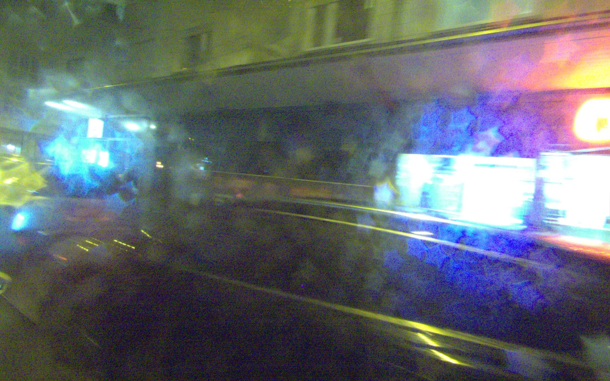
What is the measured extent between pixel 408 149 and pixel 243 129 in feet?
15.8

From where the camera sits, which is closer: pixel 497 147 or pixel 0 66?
pixel 497 147

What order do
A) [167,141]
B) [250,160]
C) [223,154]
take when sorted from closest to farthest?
[167,141], [223,154], [250,160]

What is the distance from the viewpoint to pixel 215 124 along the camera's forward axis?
9.67 meters

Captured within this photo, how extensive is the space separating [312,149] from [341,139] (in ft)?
2.60

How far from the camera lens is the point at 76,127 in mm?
14709

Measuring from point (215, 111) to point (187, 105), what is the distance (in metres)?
0.89

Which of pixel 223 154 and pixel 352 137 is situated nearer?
pixel 352 137

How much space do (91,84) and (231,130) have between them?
242 inches

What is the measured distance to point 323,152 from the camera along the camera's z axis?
7.58 m

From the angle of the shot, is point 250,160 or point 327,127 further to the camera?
point 250,160

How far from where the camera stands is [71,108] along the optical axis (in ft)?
41.3

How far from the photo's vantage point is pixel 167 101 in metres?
9.52

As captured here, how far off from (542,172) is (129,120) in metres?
12.9

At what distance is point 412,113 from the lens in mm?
1410

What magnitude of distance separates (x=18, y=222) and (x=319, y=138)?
5696 mm

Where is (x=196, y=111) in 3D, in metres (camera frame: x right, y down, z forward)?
(-3.54, -2.71, 10.06)

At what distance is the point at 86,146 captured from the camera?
15.8 m

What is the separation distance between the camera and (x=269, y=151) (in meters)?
13.6

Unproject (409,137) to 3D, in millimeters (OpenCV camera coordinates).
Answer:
(2151, -1240, 6544)

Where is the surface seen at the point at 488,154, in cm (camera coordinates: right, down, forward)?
(337, -80, 581)

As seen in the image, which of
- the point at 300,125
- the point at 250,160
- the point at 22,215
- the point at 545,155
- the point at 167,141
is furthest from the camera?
the point at 250,160

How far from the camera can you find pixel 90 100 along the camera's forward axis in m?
10.7
